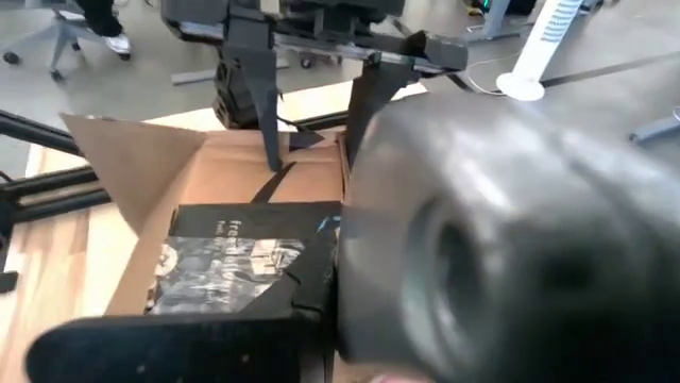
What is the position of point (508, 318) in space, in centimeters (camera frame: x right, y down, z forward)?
(2.6, 2.0, 5.2)

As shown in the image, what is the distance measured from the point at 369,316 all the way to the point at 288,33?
0.607ft

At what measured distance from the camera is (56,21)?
6.635 feet

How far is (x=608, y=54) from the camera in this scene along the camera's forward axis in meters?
2.52

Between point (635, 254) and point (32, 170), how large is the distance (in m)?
0.74

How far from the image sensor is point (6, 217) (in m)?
0.48

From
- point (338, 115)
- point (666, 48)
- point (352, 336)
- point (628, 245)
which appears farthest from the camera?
point (666, 48)

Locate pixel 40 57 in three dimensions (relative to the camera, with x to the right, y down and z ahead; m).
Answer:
(-1.833, -0.801, 2.088)

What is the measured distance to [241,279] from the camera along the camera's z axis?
178 mm

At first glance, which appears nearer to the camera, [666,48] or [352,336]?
[352,336]

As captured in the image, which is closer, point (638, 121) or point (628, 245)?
point (628, 245)

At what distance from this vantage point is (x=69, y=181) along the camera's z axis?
0.53 metres

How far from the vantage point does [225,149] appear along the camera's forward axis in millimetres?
242

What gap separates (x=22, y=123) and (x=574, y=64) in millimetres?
2985

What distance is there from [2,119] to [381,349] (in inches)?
20.66

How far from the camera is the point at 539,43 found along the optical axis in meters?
1.91

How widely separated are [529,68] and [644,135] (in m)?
0.73

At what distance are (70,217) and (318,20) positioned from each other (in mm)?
516

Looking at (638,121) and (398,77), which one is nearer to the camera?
(398,77)

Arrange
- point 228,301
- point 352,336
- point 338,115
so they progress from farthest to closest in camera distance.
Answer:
point 338,115 → point 228,301 → point 352,336

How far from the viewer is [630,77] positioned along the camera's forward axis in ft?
7.71

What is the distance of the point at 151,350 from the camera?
0.117ft

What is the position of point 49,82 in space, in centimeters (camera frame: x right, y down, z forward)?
(-165.6, -60.5, 194.0)
